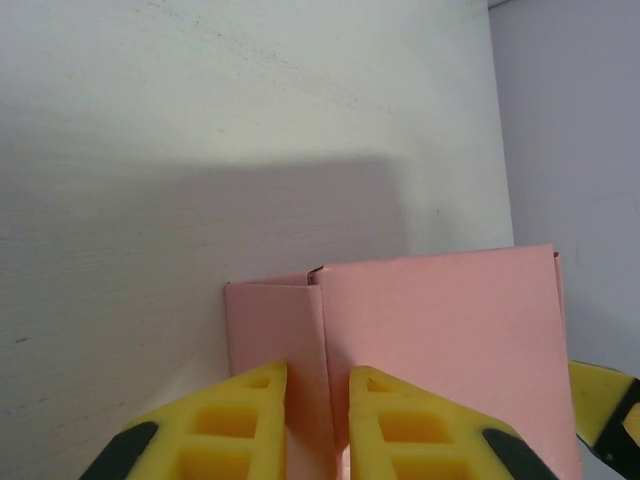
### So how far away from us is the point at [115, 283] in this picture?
I'd say 8.9 cm.

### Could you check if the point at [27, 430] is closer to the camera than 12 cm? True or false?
true

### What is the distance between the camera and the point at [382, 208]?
Its depth is about 21.2 cm.

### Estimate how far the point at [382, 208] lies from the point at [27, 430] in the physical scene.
Roughly 17.4 cm in a straight line.

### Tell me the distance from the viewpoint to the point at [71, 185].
8.3 cm, roughly.

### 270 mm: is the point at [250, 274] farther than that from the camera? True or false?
false

